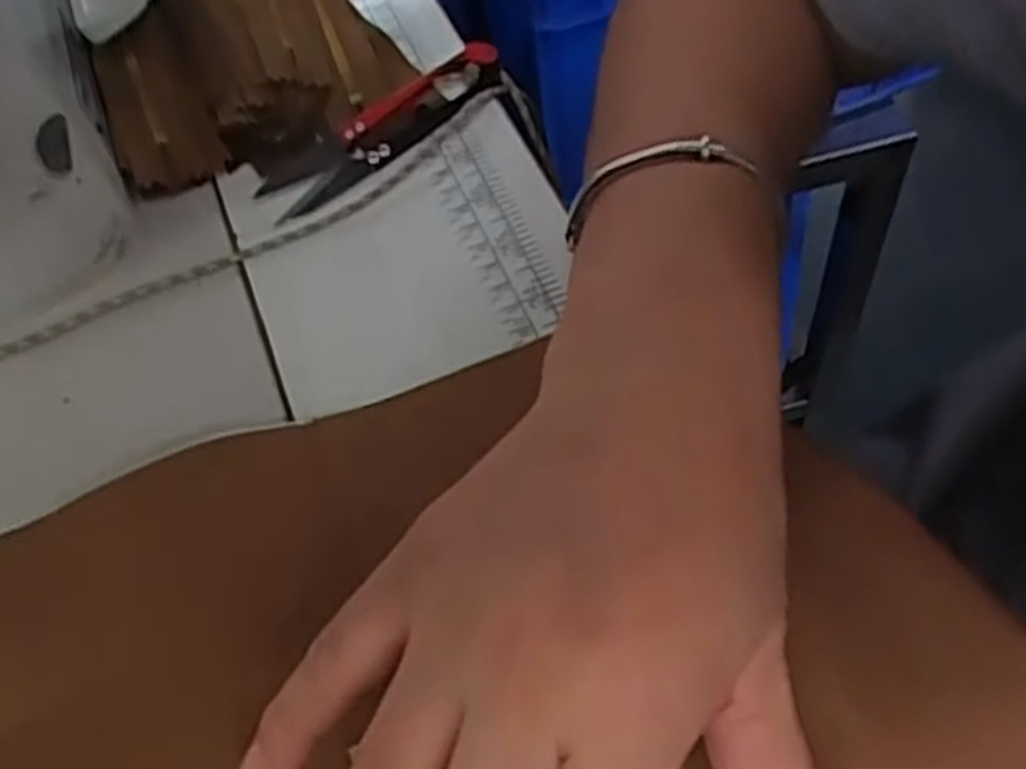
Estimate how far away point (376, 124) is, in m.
0.355
